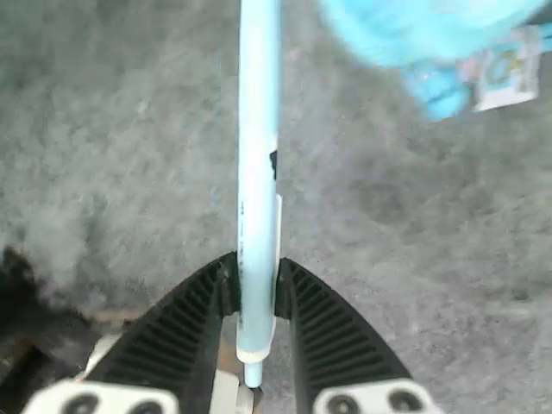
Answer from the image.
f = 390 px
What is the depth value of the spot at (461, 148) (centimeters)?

17.9 cm.

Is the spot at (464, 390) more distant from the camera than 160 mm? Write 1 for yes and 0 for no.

1

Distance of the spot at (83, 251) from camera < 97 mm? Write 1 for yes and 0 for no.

0

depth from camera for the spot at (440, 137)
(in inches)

7.0 in.

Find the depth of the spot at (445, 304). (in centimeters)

21.7 cm.

